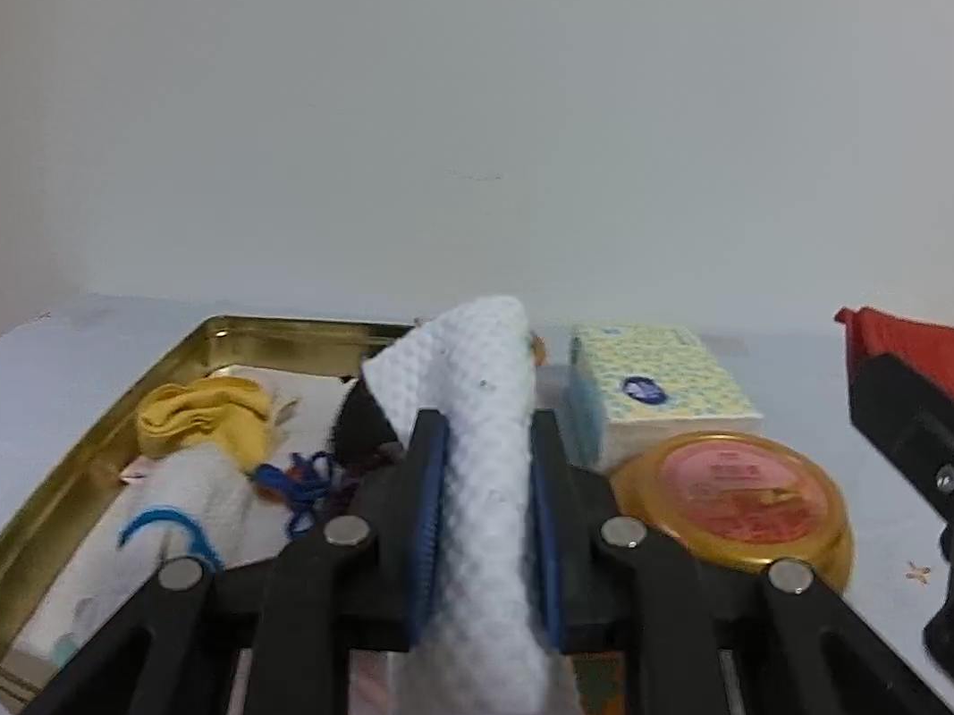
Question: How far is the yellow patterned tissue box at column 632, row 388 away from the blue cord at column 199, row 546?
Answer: 22.3 centimeters

